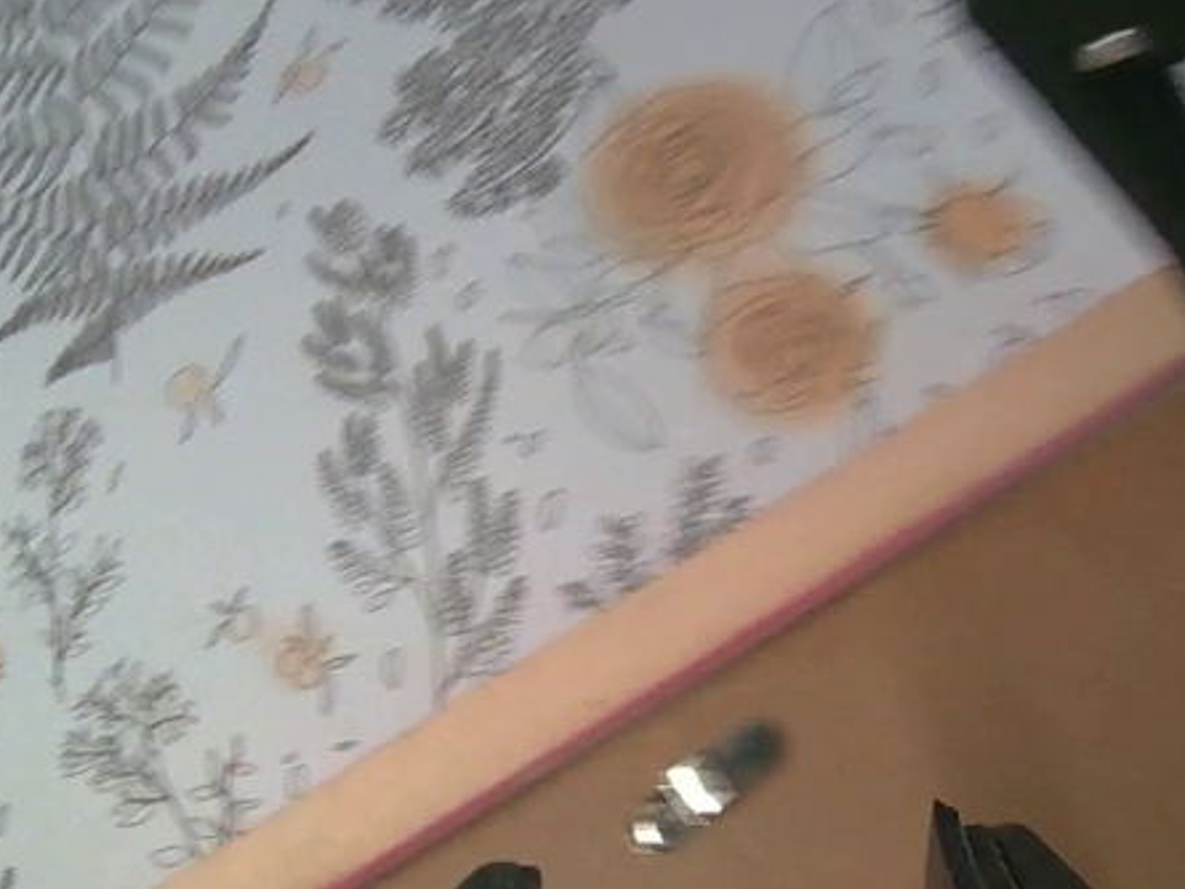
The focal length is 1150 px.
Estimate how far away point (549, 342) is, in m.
0.206
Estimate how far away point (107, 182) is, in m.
0.243
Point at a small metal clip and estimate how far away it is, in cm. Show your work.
Pixel: (709, 781)
Opposite edges: (630, 838), (779, 730)
Size in pixels = √((779 − 630)² + (838 − 730)²) = 184 px
True size ≈ 2.7 cm
Depth = focal length × true size ÷ size in pixels = 1150 × 2.7 ÷ 184 = 16.9 cm
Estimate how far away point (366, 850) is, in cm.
17.4
